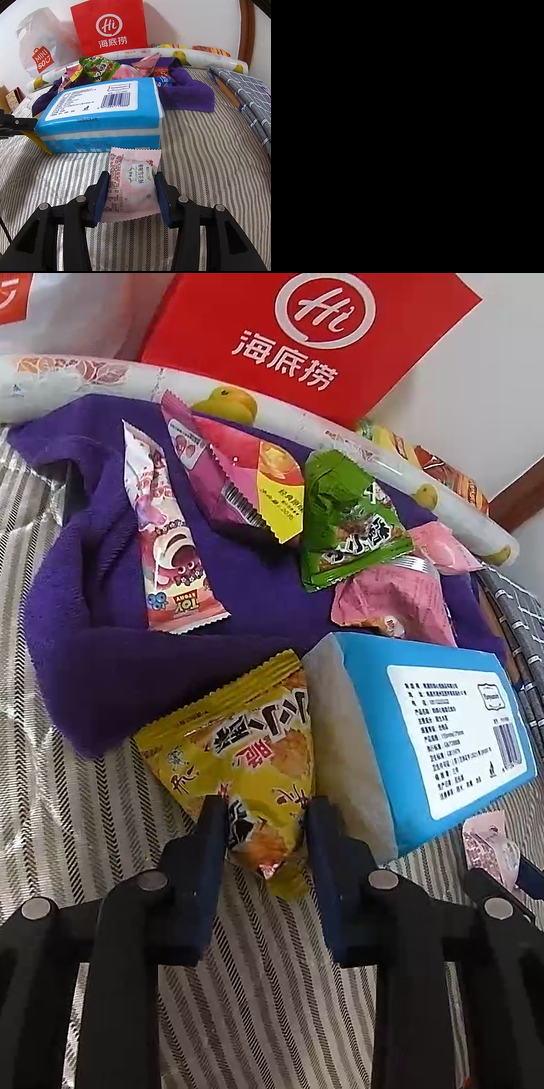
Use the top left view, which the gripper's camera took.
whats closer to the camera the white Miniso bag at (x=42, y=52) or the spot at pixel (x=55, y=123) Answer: spot at pixel (x=55, y=123)
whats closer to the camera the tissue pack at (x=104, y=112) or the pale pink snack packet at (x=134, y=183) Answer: pale pink snack packet
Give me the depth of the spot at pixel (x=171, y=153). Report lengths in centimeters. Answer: 15.1
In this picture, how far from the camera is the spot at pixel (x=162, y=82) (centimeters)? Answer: 22.7
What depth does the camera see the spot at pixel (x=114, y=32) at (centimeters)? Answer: 30.7
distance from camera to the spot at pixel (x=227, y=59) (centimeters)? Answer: 30.0
